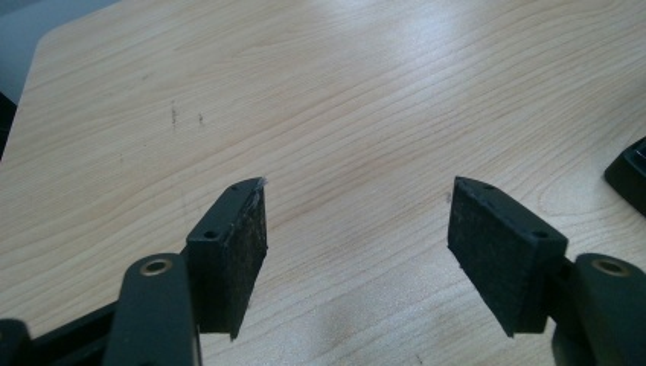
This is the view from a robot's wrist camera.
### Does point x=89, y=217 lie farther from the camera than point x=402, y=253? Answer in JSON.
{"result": true}

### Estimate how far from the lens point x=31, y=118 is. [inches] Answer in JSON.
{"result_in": 11.9}

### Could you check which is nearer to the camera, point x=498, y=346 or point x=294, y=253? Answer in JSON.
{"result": "point x=498, y=346"}

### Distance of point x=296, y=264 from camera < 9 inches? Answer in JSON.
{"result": true}

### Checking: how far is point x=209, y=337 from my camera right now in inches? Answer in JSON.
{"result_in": 6.0}

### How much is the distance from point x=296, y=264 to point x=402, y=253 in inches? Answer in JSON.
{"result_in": 2.1}

